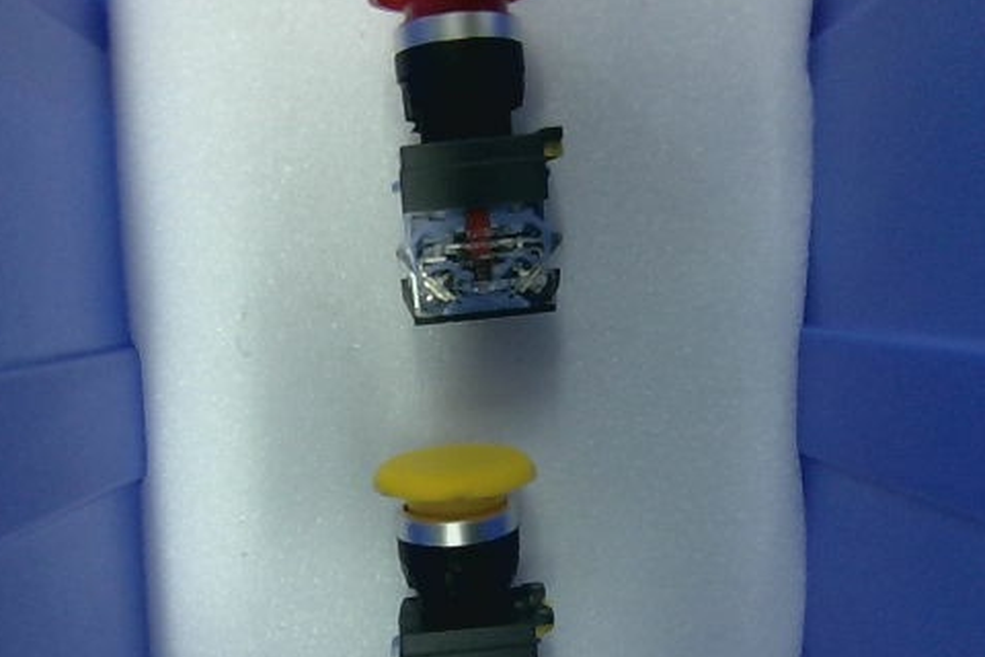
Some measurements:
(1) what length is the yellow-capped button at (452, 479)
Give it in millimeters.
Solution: around 38 millimeters
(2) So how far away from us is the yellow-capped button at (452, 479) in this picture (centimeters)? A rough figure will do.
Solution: It's about 22 centimeters away.
